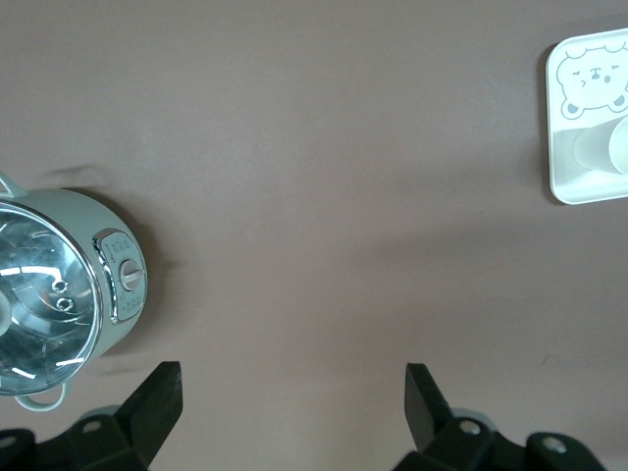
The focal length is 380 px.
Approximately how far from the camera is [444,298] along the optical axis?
1.870 feet

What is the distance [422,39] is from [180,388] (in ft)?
1.705

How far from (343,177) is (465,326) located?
0.292 m

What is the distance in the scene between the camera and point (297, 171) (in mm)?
540

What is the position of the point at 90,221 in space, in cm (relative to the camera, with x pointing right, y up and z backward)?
(-28.3, 2.3, -47.3)

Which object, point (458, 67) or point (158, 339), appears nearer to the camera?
point (458, 67)

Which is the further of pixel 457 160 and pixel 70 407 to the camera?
pixel 70 407

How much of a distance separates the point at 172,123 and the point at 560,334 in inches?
25.81

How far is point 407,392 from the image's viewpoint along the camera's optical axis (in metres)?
0.147

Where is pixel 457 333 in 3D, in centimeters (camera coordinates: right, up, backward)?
(21.5, -14.3, -58.0)

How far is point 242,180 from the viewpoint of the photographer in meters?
0.543

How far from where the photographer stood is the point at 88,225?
0.462m

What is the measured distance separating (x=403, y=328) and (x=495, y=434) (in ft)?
1.594

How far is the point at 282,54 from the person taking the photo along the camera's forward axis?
1.681ft

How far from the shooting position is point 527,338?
1.902 ft

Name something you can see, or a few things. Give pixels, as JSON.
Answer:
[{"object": "glass lid", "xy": [60, 294]}]

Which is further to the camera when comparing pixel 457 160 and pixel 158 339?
pixel 158 339

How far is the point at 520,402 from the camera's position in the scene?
599 millimetres
